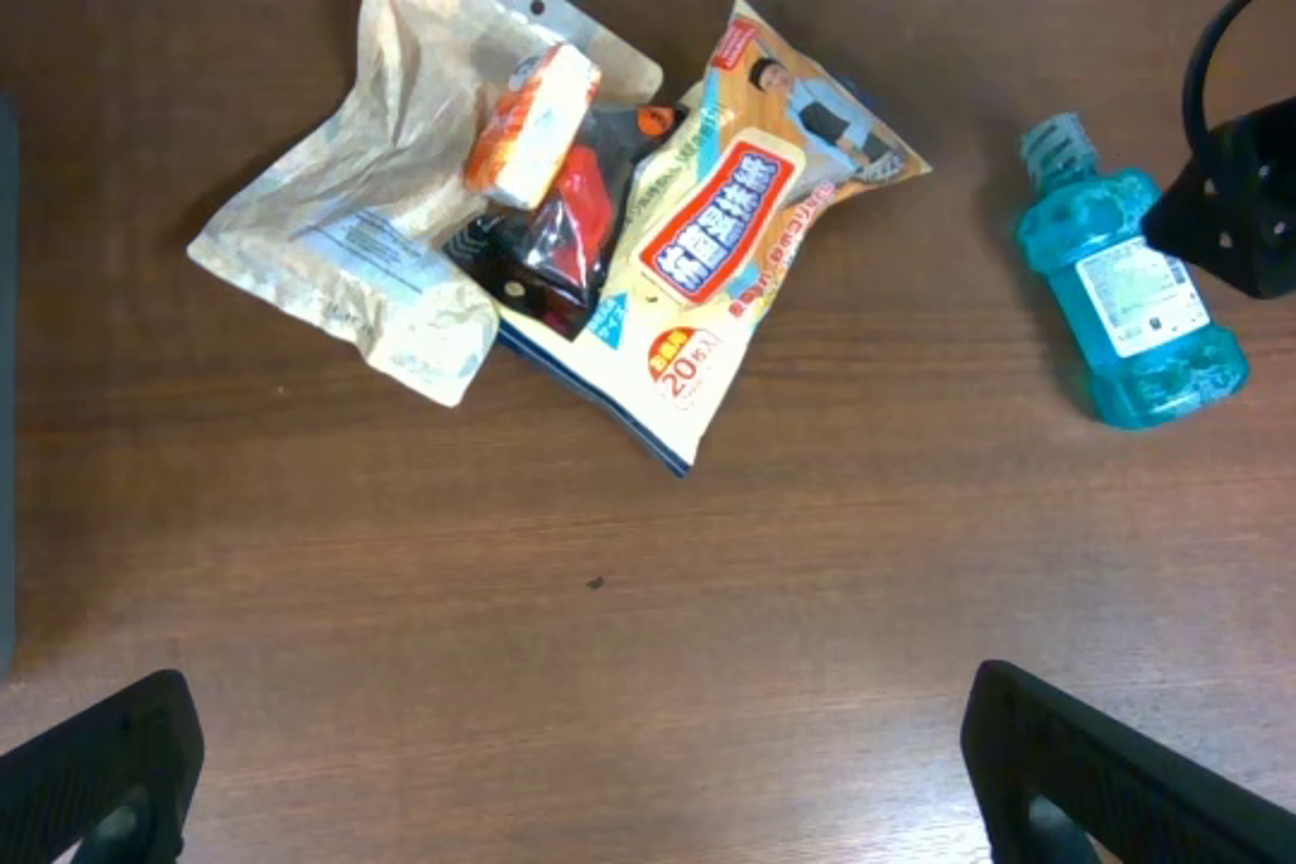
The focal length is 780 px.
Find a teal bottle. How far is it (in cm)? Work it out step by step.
Position in the image: (1165, 356)
Edges: (1042, 126), (1186, 414)
Size in pixels = sqrt((1186 - 1042)^2 + (414 - 126)^2) = 322 px
True size: about 17.3 cm
Depth = focal length * true size / size in pixels = 780 * 17.3 / 322 = 41.9 cm
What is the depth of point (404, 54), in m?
0.401
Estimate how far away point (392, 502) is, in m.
0.397
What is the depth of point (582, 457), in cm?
40.9
